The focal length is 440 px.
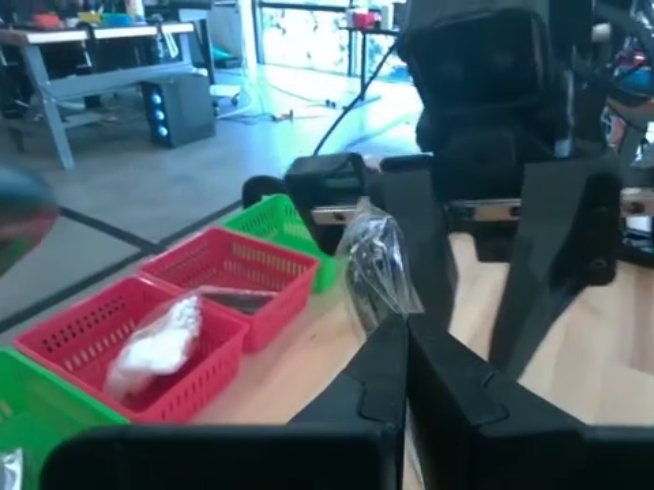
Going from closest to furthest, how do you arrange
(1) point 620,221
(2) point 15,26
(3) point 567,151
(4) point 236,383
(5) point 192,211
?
(1) point 620,221
(3) point 567,151
(4) point 236,383
(5) point 192,211
(2) point 15,26

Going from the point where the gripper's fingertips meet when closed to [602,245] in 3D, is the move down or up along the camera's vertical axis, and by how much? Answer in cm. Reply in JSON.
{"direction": "up", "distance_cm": 2.0}

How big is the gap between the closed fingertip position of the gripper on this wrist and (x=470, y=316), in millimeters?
389

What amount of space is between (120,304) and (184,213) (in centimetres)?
229.6

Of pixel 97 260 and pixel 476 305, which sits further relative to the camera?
pixel 97 260

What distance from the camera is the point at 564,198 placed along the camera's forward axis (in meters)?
0.136

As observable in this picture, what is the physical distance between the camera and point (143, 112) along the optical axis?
4.392 metres

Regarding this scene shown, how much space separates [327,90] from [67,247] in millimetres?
3379

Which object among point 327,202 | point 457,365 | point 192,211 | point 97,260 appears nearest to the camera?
point 457,365

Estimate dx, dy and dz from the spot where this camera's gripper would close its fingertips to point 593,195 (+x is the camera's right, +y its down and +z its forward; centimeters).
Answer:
(6.6, -3.6, 2.8)

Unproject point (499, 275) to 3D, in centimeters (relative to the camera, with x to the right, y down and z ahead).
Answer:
(21.7, 3.9, 53.5)

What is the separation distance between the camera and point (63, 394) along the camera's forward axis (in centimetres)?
32.8

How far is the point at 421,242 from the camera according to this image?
15.8 cm

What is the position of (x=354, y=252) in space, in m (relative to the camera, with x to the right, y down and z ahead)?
(0.008, 0.002, 0.115)

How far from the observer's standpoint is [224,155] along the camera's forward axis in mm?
3475

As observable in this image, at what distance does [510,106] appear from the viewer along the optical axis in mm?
164

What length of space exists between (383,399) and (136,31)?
393.3 cm

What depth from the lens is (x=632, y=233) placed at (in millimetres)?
571

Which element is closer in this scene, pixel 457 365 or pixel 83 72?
pixel 457 365

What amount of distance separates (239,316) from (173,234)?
2.151 metres

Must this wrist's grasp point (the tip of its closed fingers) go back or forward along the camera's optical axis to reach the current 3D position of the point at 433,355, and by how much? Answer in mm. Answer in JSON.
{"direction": "back", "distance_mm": 29}

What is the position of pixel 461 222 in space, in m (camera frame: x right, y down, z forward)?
(0.058, -0.010, 0.185)

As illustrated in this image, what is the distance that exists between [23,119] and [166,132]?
1146 mm

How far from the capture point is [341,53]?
4.923 m

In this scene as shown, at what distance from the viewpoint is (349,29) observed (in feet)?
14.611

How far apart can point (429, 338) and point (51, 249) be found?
101.32 inches

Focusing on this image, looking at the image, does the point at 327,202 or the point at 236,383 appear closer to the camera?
the point at 327,202
